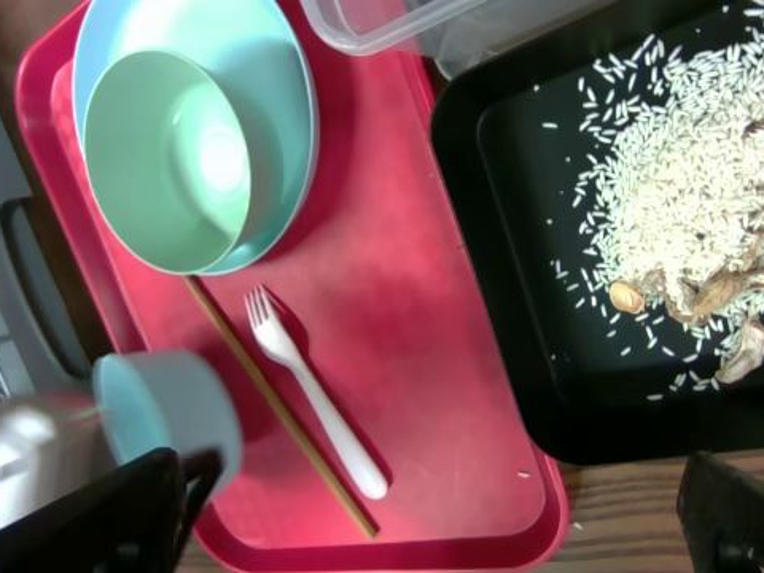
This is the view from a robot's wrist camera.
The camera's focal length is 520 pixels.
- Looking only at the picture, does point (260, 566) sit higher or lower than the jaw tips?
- In the picture, point (260, 566) appears lower than the jaw tips.
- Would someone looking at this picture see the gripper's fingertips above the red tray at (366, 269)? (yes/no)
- No.
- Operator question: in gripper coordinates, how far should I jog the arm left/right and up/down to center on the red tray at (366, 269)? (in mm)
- Shift 39 mm to the left and 46 mm down.
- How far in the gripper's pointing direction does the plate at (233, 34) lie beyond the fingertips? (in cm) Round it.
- Approximately 25 cm.
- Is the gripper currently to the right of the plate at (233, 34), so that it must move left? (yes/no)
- yes
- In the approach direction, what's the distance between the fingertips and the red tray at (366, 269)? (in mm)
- Looks like 207 mm.
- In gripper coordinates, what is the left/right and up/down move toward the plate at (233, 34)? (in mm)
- To center the plate at (233, 34) on the tool axis, the gripper moves 115 mm to the left and 80 mm up.
